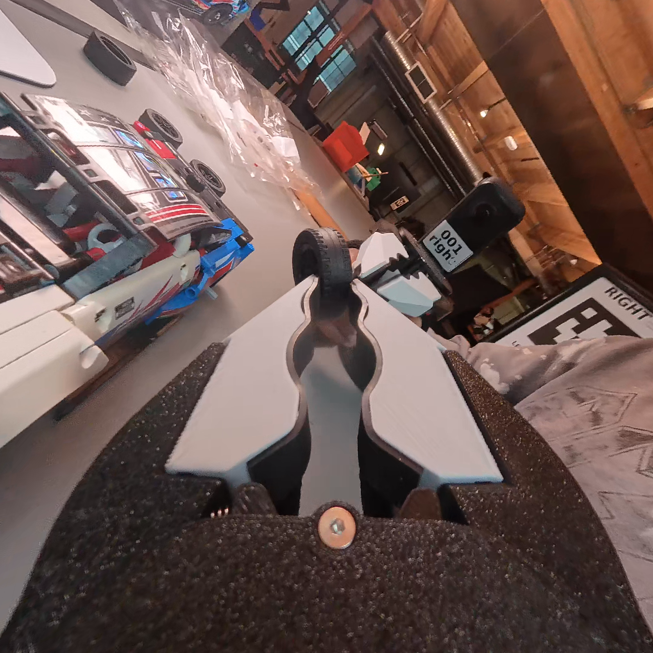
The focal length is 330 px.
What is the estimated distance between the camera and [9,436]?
92 millimetres

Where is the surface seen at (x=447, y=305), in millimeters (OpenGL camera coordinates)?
(91, 17, -245)

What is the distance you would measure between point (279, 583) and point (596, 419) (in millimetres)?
353

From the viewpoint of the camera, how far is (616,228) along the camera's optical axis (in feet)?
12.123

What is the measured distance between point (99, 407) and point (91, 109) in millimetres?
138

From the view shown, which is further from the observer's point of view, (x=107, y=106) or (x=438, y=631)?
(x=107, y=106)

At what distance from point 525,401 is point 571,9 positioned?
4.300m

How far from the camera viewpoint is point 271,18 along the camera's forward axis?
433.1 centimetres

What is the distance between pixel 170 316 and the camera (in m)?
0.198

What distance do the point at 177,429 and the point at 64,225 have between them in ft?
0.547

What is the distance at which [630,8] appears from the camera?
106.00 inches

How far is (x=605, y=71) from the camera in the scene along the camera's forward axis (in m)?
2.969

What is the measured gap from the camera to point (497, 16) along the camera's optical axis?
309.3 cm

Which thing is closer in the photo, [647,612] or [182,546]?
[182,546]

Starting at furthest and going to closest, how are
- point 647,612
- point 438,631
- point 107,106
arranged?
point 107,106 → point 647,612 → point 438,631

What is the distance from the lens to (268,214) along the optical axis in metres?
0.501

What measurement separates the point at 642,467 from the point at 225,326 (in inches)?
12.95

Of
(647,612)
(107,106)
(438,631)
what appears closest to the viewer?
(438,631)

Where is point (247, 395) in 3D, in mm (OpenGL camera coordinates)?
(-19, -16, -81)

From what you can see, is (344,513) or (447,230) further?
(447,230)

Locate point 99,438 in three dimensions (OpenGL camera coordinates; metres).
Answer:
(-0.098, -0.047, -0.147)

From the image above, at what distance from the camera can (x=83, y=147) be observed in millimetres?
135
